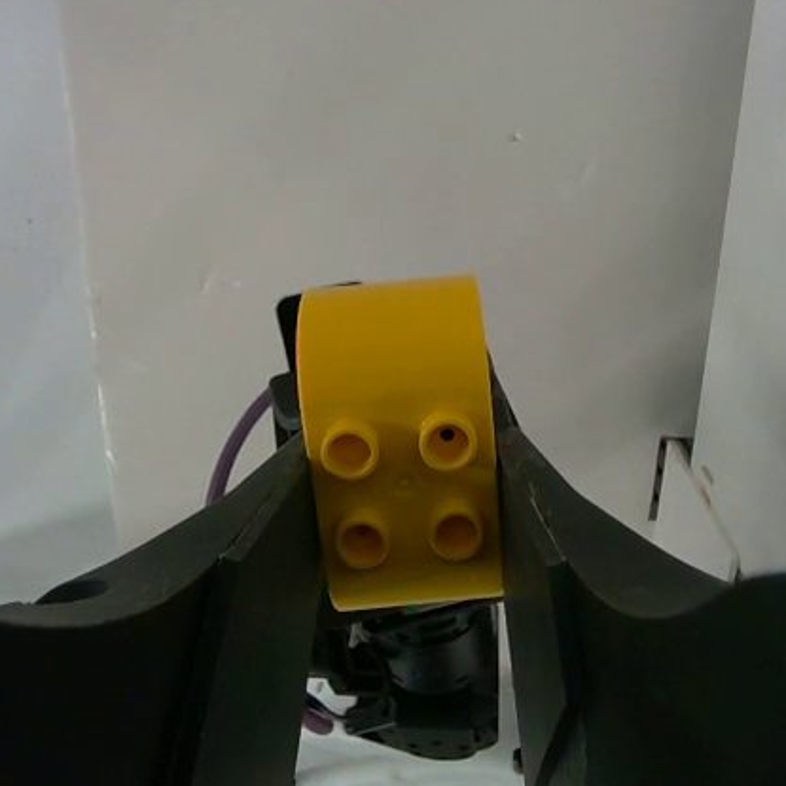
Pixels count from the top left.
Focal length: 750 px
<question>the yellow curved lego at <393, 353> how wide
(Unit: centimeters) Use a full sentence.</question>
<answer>In reality, the yellow curved lego at <393, 353> is 3.1 cm wide.</answer>
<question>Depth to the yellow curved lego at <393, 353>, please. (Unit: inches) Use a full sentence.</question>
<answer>From the lens, the yellow curved lego at <393, 353> is about 4.8 in away.</answer>
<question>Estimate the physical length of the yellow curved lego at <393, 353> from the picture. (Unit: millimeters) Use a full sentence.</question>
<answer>The span of the yellow curved lego at <393, 353> along its longest direction is 55 mm.</answer>
